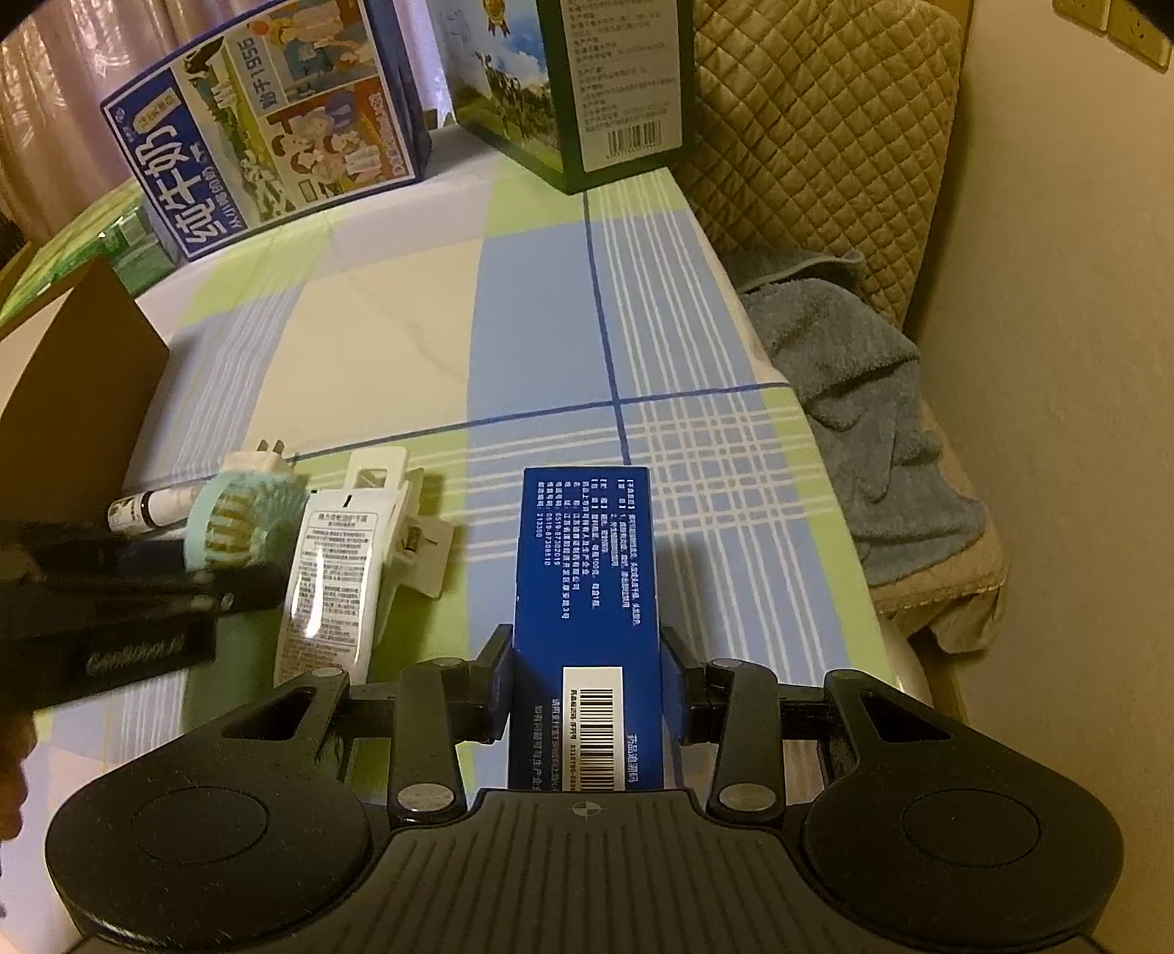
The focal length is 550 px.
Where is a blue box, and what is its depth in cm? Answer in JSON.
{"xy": [588, 579], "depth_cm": 13.8}
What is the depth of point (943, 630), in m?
0.636
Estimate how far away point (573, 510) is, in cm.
14.8
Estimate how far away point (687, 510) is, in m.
0.239
